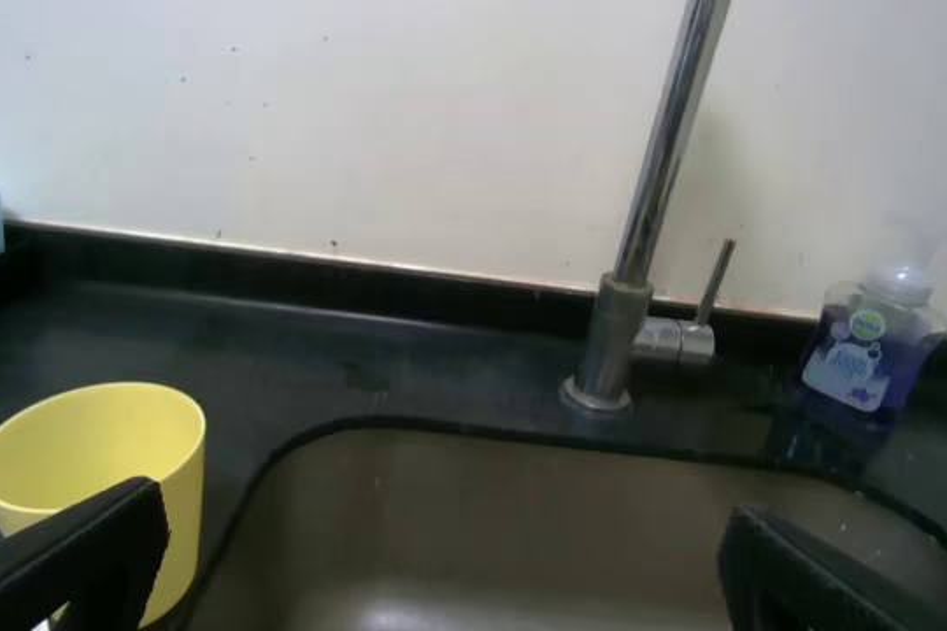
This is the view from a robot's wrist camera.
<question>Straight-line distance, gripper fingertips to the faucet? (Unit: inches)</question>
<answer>13.1 inches</answer>
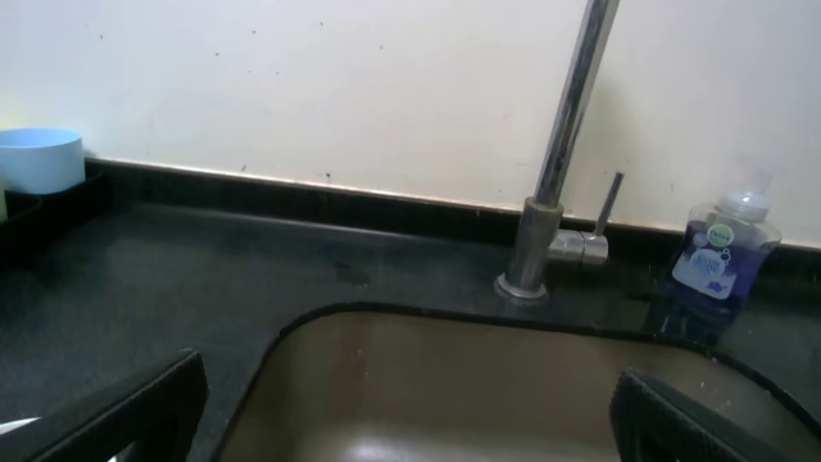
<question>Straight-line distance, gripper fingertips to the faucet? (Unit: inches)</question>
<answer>12.8 inches</answer>
